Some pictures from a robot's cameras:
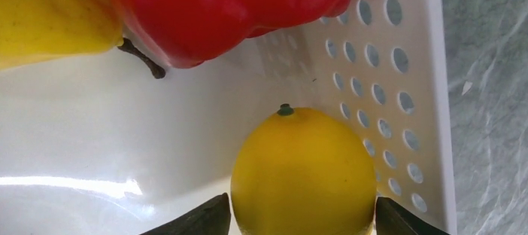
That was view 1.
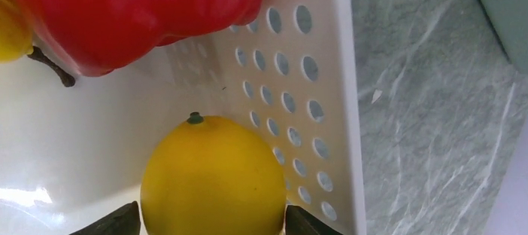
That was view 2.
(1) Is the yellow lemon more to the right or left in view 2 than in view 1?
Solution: left
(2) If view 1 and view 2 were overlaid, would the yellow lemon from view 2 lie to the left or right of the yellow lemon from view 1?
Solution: left
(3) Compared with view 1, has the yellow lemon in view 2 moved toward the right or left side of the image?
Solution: left
